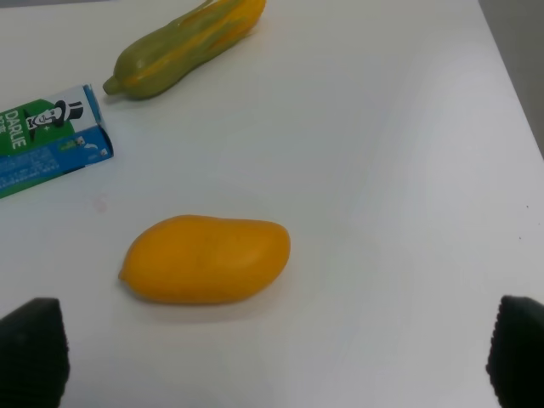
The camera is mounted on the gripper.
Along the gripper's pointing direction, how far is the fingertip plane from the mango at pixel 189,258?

21.2 cm

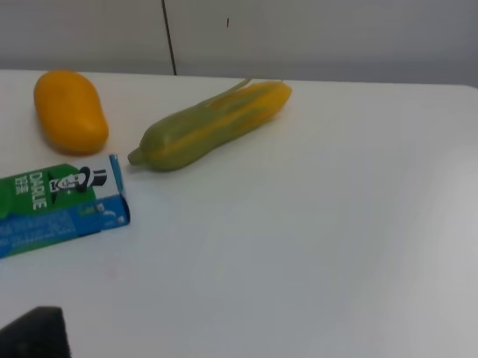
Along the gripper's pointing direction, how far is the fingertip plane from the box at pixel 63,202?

33.5 cm

